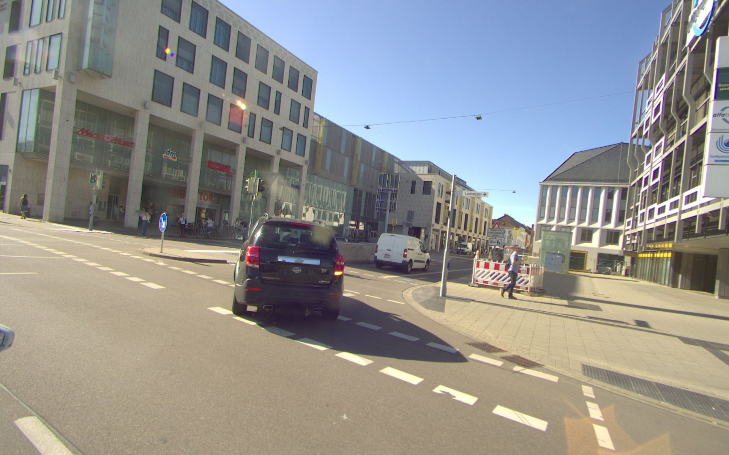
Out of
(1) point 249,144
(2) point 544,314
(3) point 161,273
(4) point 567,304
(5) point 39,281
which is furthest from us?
(1) point 249,144

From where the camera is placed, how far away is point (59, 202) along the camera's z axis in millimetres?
26037

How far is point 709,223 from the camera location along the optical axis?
17910 mm

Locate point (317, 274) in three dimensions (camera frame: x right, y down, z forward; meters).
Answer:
(-0.75, 0.54, 5.70)

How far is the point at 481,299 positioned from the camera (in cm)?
1178

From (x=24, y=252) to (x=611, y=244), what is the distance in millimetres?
65283

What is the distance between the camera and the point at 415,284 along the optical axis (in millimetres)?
14752

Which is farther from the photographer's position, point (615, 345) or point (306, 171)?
point (306, 171)

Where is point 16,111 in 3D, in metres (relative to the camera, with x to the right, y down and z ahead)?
(-26.51, -9.23, 28.38)

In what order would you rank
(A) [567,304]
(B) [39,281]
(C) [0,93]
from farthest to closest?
(C) [0,93] → (A) [567,304] → (B) [39,281]

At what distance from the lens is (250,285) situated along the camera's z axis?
5446mm

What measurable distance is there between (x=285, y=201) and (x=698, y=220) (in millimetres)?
42086

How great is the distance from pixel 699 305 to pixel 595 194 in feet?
147

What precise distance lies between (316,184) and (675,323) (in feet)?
159

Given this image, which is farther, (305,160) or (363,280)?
(305,160)

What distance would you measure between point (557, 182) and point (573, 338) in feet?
196

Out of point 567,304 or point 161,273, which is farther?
point 567,304

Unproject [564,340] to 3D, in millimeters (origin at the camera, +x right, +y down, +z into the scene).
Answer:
(3938, 1970, 7448)

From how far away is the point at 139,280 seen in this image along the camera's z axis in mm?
8146

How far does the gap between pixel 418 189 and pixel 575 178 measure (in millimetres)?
26289

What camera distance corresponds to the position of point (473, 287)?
15037 millimetres

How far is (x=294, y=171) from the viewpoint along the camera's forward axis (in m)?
51.1

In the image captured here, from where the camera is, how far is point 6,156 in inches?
1133
